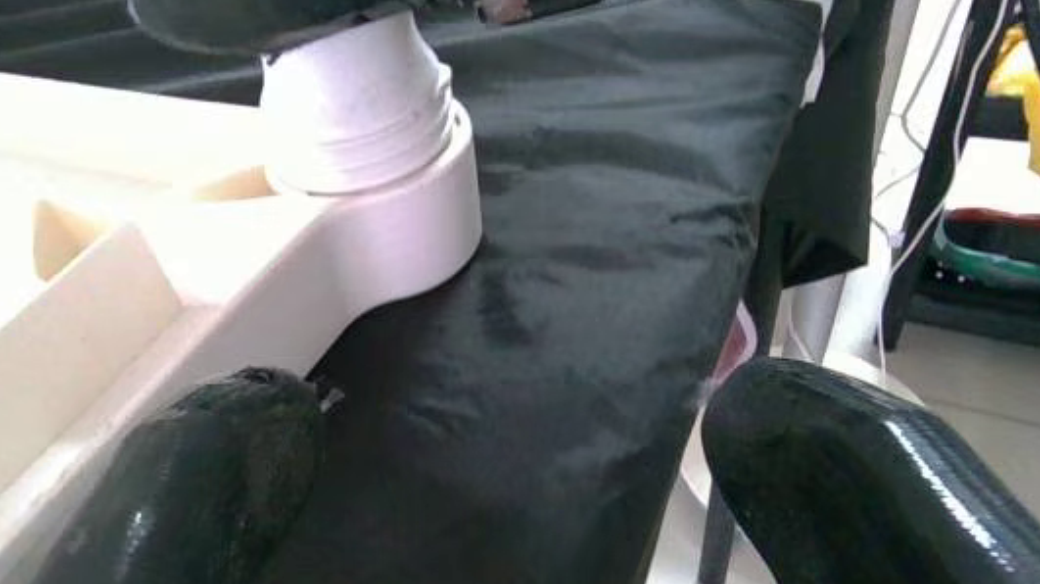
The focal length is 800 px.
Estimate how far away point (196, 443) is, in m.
0.07
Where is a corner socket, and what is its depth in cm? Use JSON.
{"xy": [392, 177], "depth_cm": 19.4}
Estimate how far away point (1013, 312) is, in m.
0.84
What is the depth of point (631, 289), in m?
0.21
